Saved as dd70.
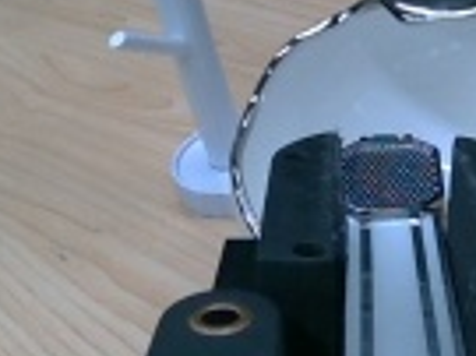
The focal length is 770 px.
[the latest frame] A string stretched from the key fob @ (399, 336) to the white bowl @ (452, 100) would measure 8.9 inches.
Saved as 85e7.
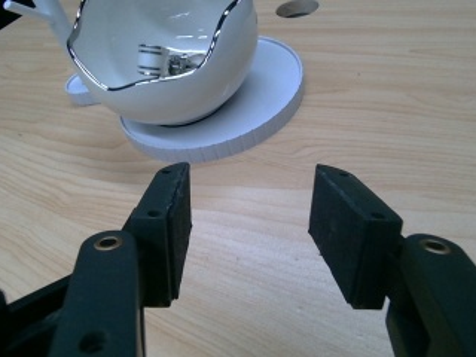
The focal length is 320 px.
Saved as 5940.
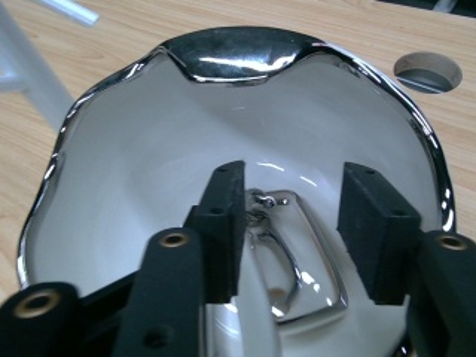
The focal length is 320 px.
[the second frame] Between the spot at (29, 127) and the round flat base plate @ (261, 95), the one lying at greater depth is the spot at (29, 127).
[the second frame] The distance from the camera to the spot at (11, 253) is 8.8 inches.
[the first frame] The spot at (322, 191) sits 3.6 inches from the camera.
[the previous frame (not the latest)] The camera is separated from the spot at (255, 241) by 7.6 inches.
